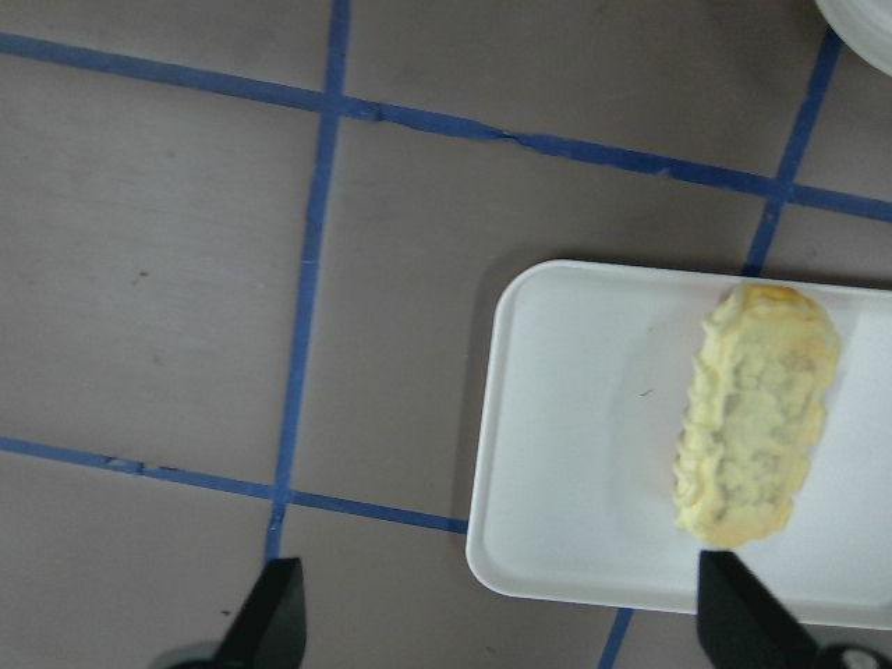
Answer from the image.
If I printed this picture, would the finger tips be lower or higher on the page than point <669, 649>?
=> Higher.
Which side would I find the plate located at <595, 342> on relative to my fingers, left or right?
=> Right.
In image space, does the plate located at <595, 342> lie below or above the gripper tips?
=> Above.
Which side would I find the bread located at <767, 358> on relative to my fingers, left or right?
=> Right.
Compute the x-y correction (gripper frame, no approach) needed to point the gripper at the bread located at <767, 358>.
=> Right: 145 mm; up: 28 mm.
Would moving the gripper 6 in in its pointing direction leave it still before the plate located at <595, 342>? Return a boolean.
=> True
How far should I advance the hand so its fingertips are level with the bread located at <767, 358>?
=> 165 mm.
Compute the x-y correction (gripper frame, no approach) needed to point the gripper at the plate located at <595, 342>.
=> Right: 70 mm; up: 30 mm.
